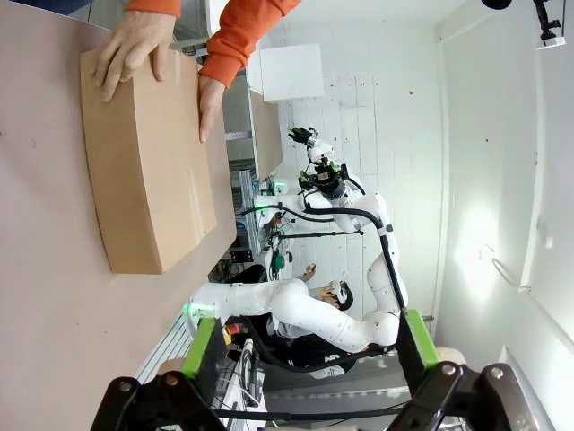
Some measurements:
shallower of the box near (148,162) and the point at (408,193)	The box near (148,162)
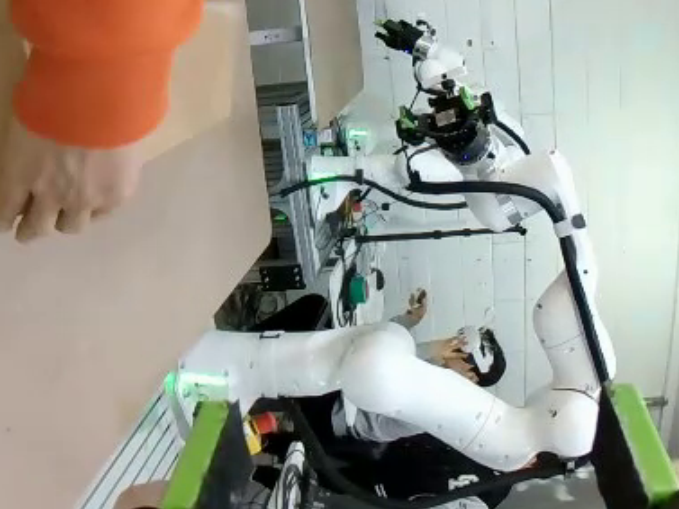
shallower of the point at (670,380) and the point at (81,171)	The point at (81,171)
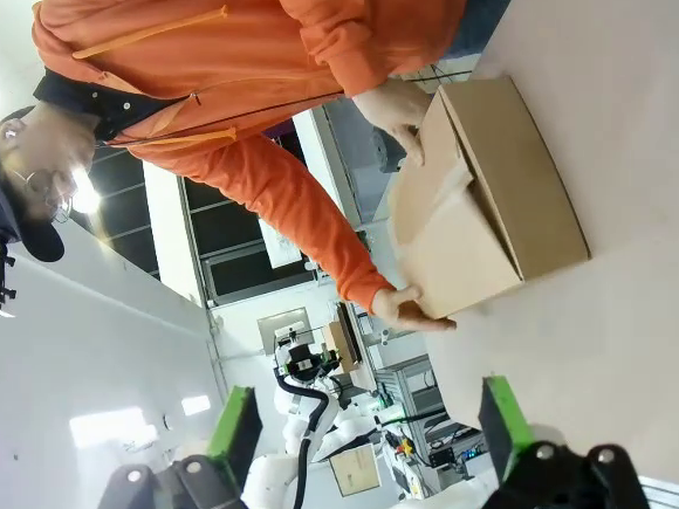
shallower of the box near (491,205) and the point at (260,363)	The box near (491,205)
